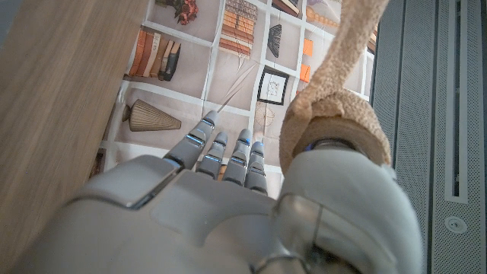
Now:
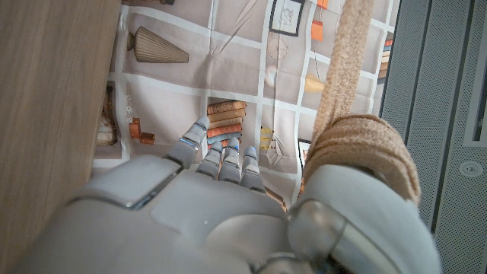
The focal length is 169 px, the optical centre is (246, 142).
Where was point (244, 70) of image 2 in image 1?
[233, 136]
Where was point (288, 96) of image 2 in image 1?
[274, 159]
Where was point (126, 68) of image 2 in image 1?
[119, 136]
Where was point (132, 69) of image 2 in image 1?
[125, 138]
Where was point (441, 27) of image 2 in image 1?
[412, 88]
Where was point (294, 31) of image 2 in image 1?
[279, 101]
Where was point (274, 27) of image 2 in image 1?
[262, 97]
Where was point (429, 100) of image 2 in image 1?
[409, 152]
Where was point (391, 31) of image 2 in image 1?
[366, 99]
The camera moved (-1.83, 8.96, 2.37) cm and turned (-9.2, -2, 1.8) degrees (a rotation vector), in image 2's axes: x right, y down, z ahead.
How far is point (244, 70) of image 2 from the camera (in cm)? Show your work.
Same point in image 1: (233, 136)
Lens distortion: small, but non-square pixels can throw off triangulation
Depth ≈ 47.5 cm
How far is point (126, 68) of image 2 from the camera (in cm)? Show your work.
Same point in image 1: (119, 136)
Lens distortion: small, but non-square pixels can throw off triangulation
Depth ≈ 39.1 cm
